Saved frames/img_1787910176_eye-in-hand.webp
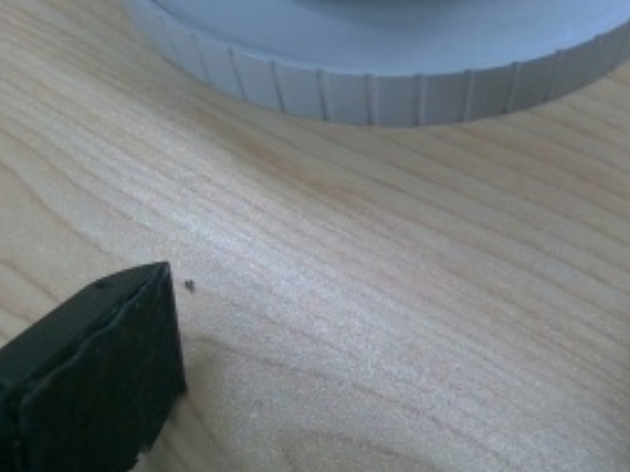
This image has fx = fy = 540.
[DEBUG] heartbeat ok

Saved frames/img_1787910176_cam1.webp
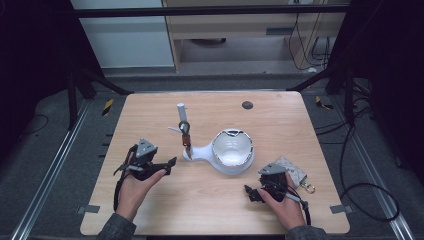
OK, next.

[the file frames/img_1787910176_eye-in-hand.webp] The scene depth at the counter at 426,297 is 10.0 centimetres.
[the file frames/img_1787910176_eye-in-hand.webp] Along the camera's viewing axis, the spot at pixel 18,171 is 12.7 centimetres out.
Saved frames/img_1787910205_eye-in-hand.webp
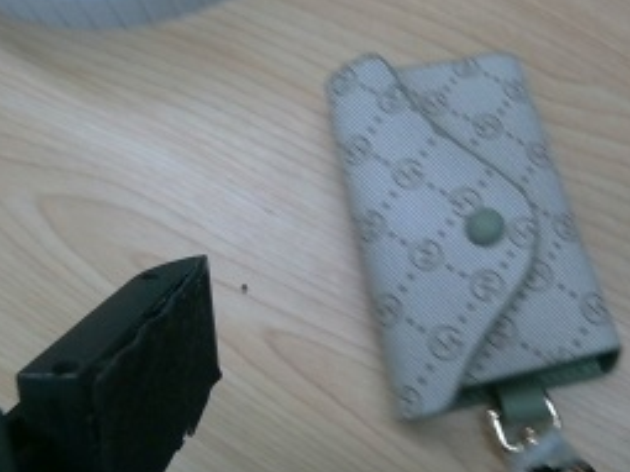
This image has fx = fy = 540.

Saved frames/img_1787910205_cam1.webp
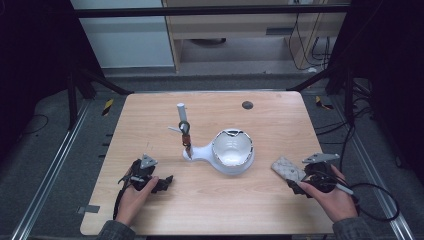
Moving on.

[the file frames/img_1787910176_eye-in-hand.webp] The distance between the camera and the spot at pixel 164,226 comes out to 11.6 centimetres.
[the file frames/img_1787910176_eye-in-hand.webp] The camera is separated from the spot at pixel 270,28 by 12.1 centimetres.
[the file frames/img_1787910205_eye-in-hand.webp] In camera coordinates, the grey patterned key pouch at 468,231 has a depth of 14.2 centimetres.
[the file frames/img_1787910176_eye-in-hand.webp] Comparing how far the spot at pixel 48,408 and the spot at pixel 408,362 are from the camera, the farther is the spot at pixel 408,362.
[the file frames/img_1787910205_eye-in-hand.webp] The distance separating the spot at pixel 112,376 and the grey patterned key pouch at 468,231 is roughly 10.1 centimetres.
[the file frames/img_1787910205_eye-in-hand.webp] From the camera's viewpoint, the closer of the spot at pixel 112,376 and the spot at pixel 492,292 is the spot at pixel 112,376.
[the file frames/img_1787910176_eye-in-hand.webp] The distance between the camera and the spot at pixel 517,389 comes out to 9.0 centimetres.
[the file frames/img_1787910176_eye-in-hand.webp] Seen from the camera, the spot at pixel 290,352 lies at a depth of 9.9 centimetres.
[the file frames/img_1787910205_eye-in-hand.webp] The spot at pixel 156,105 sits 19.6 centimetres from the camera.
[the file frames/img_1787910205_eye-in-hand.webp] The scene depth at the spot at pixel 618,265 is 15.6 centimetres.
